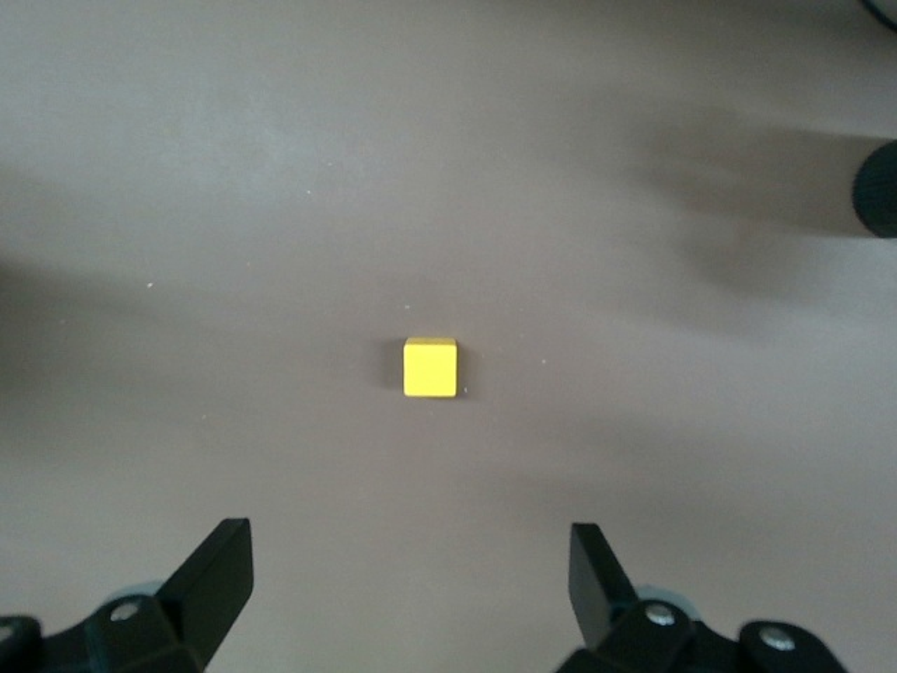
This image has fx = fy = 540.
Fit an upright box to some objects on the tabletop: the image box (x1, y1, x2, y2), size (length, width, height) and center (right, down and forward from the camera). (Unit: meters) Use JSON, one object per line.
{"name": "yellow cube", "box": [404, 338, 457, 398], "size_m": [0.054, 0.047, 0.041], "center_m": [-0.018, 0.029, 0.541]}

